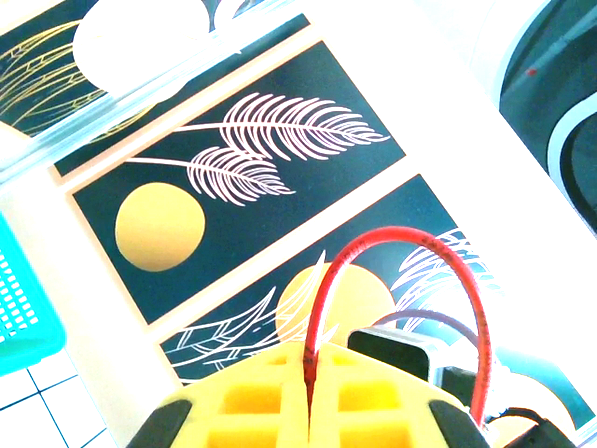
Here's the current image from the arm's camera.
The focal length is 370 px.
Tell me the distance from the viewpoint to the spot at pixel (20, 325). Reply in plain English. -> Its depth is about 46.4cm.
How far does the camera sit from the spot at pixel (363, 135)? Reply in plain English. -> Roughly 74.7cm from the viewpoint.
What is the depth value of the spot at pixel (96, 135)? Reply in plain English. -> About 75.1cm from the camera.
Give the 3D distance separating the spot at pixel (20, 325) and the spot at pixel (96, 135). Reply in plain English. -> 42.7cm
